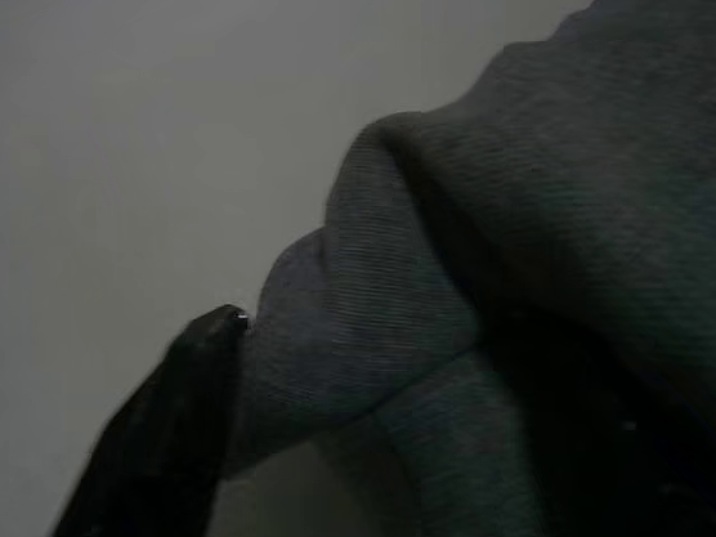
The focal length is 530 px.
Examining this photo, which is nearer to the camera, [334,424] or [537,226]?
[537,226]

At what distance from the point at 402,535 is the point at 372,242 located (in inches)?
2.00

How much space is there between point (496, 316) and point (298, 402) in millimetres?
37

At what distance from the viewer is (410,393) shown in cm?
9.4

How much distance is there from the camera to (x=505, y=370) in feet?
0.297

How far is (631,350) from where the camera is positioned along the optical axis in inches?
2.68

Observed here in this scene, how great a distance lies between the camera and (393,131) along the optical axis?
9.0cm

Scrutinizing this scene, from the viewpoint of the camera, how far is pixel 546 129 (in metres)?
0.076

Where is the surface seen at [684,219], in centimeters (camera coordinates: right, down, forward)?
(4.1, -0.6, 6.6)

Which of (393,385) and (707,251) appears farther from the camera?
(393,385)

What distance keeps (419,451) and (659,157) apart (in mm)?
59

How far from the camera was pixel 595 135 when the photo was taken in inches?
2.95

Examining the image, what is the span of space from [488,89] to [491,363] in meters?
0.047

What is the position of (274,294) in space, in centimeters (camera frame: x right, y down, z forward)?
(-1.5, 0.5, 9.6)

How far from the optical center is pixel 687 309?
63 millimetres

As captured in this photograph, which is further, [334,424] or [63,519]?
[334,424]

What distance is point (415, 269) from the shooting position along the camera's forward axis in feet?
0.295

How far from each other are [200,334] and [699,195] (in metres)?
0.077

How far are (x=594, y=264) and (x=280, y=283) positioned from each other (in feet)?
0.176

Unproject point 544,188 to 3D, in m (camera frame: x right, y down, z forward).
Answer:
(0.025, -0.011, 0.070)

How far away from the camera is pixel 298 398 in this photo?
89mm
